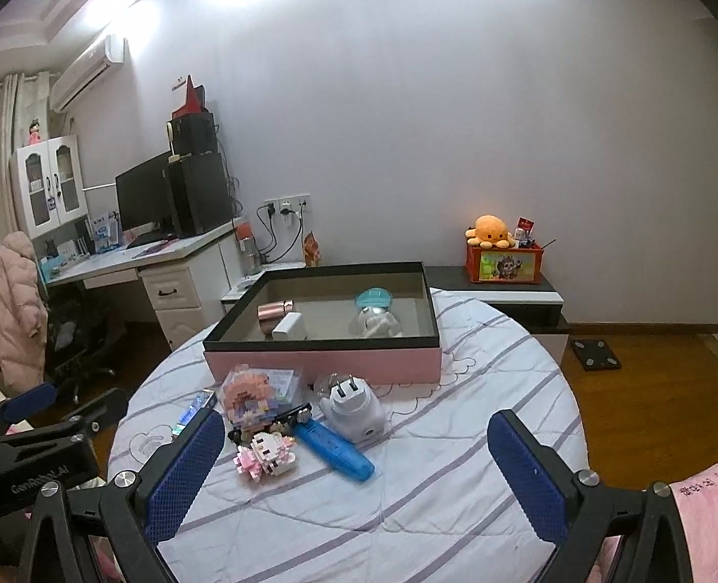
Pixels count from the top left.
Input: Is the pink box near [324, 364] farther from the camera than the surface at [315, 214]? (yes/no)
Output: No.
Input: Looking from the camera, how much further away is the surface at [250, 177] than the surface at [442, 304]?
Output: 99 cm.
Input: Looking at this photo, what's the depth of the surface at [269, 218]?
Output: 155 cm.
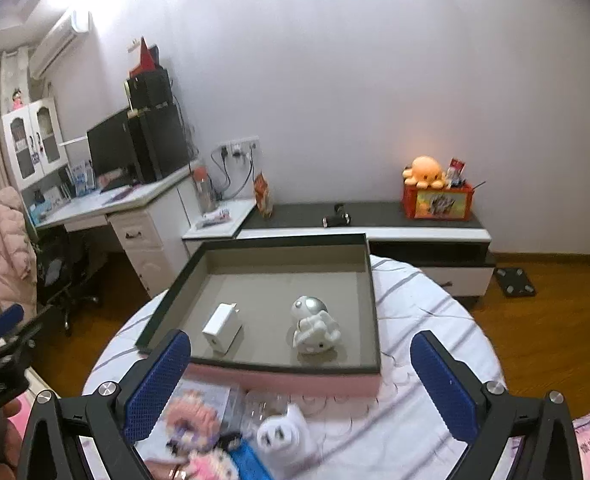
Input: Is the white box near [221, 329] farther from the camera than the tray near [260, 365]? (yes/no)
Output: Yes.
Input: Looking from the camera, how much further away is the surface at [115, 100] than the striped cloth near [411, 448]?
Output: 113 cm.
Input: Looking at this photo, what's the depth of the pink beaded toy near [194, 420]?
Output: 18 cm.
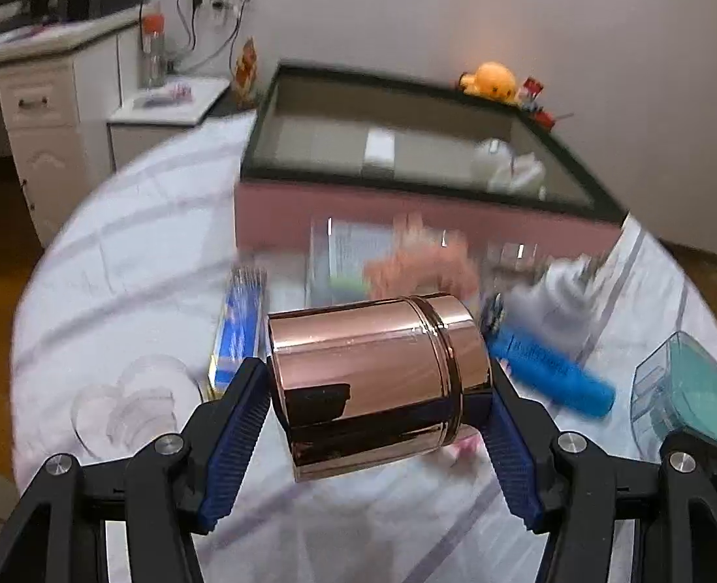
Input: Is the shiny copper can near [375, 384] farther from the camera than the blue tube near [551, 372]? (yes/no)
Output: No.
Input: Looking from the camera, how much further away is the surface at [679, 186] than the surface at [614, 30]?
Output: 50 cm.
Input: Looking at this photo, what's the depth of the blue-gold box near [239, 327]?
Output: 19 cm.
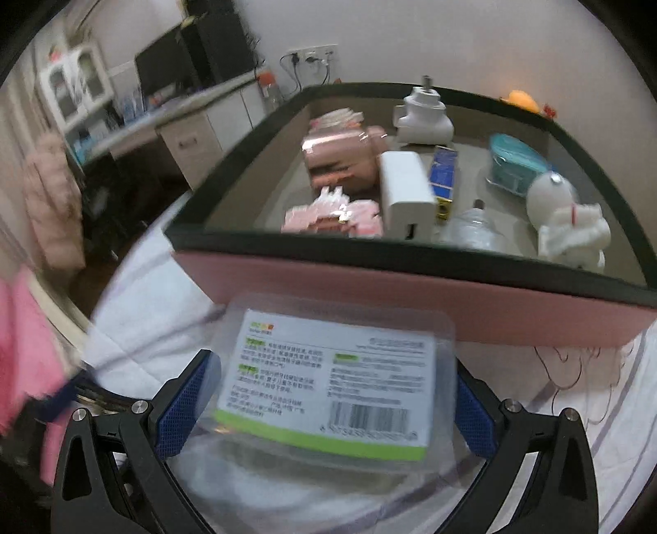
Input: Is the surface at [395, 455] farther from the camera than the surface at [246, 253]? (yes/no)
Output: No.
Input: Looking from the camera, how much further away is the rose-gold metal cylinder near [343, 162] than the black-rimmed pink box near [411, 304]?
Output: 6 cm.
Input: Looking at this photo, what's the depth of the surface at [231, 216]?
Output: 14 cm.
